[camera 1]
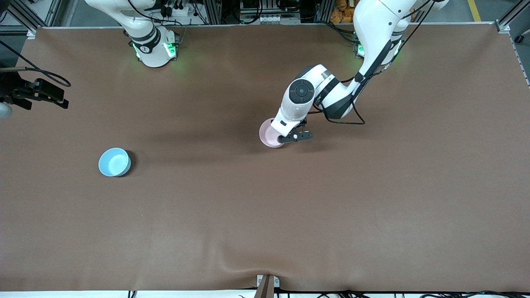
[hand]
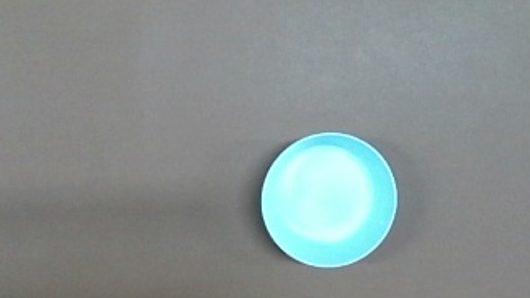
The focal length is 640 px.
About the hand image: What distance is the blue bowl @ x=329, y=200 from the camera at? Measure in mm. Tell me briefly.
The depth is 597mm.
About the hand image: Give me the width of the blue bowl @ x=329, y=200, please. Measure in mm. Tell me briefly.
124mm
